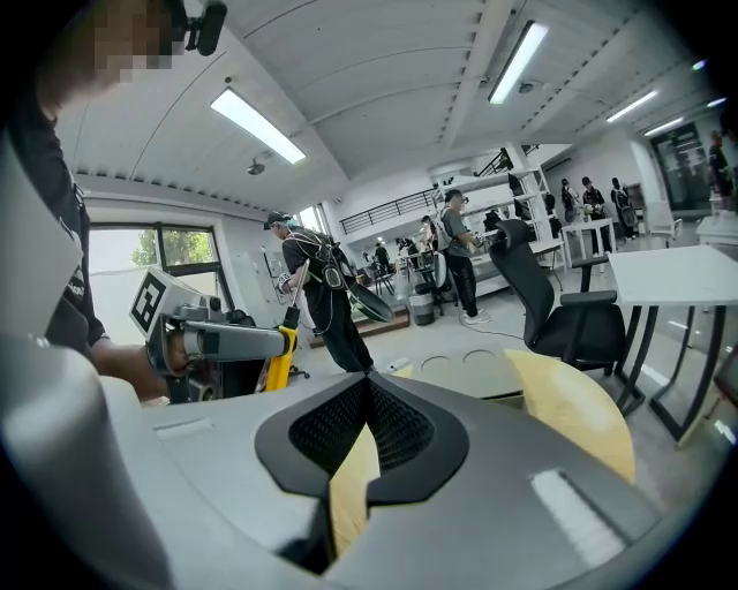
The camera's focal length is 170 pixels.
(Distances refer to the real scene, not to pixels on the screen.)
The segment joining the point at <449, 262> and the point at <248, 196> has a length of 3.38m.
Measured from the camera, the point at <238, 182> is 1.99m away.
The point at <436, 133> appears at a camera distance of 2.27m.
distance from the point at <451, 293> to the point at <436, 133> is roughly 2.80m
